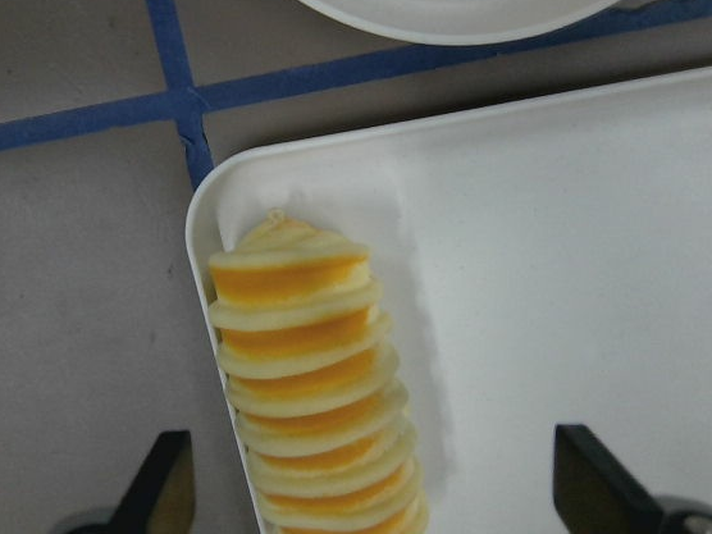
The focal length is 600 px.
quick check: the plate at (548, 236) left or right of the tool tip
Pretty sure it's right.
As seen by the hand camera, should the hand move up or down to line up on the plate at (548, 236)?
Shift up, then it points at the plate at (548, 236).
How far in front of the tool tip does the plate at (548, 236) sit along the approach axis, ignoring sideways offset?
7.5 centimetres.
